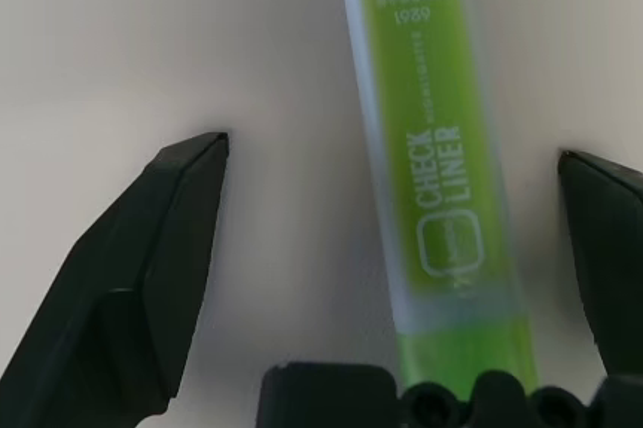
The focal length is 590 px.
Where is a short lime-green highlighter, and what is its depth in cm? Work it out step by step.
Location: (429, 198)
Edges: (371, 173), (496, 155)
Size in the image = √((496 - 371)² + (173 - 155)²) = 126 px
Real size ≈ 2.2 cm
Depth = focal length · real size / size in the image = 590 · 2.2 / 126 = 10.3 cm
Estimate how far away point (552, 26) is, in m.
0.117
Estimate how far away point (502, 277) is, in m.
0.101
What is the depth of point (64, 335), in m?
0.069
